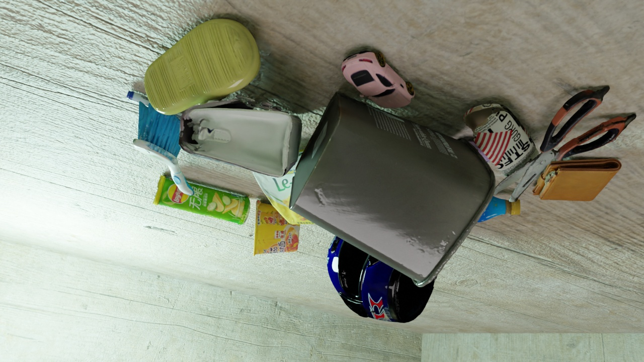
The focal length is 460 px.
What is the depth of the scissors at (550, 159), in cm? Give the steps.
Opposite edges: (607, 85), (512, 202)
Actual span parallel to the image plane ≈ 21.3 cm
Span in pixels = √((607 - 512)² + (202 - 85)²) = 151 px
Distance = focal length · actual span / span in pixels = 460 · 21.3 / 151 = 64.9 cm
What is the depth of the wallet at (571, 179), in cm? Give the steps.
Opposite edges: (533, 194), (620, 163)
Actual span parallel to the image plane ≈ 15.9 cm
Span in pixels = √((620 - 533)² + (194 - 163)²) = 92 px
Distance = focal length · actual span / span in pixels = 460 · 15.9 / 92 = 79.5 cm
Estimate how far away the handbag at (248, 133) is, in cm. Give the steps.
Opposite edges: (181, 116), (298, 150)
Actual span parallel to the image plane ≈ 17.4 cm
Span in pixels = √((298 - 181)² + (150 - 116)²) = 122 px
Distance = focal length · actual span / span in pixels = 460 · 17.4 / 122 = 65.6 cm
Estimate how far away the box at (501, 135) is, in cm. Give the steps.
Opposite edges: (474, 106), (522, 166)
Actual span parallel to the image plane ≈ 11.3 cm
Span in pixels = √((522 - 474)² + (166 - 106)²) = 77 px
Distance = focal length · actual span / span in pixels = 460 · 11.3 / 77 = 67.5 cm
